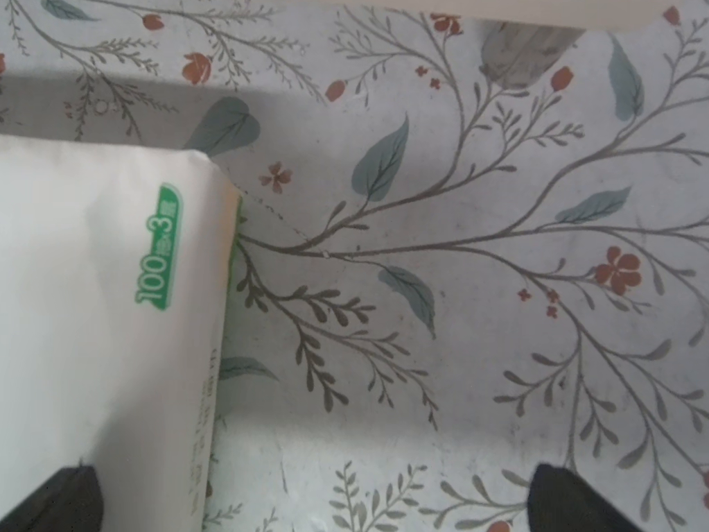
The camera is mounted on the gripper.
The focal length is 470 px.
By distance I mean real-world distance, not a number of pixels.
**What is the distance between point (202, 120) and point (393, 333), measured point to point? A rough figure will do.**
Estimated: 101 millimeters.

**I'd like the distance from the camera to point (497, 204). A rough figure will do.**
That's 175 millimeters.

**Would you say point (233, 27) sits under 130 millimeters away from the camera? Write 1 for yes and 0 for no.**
0

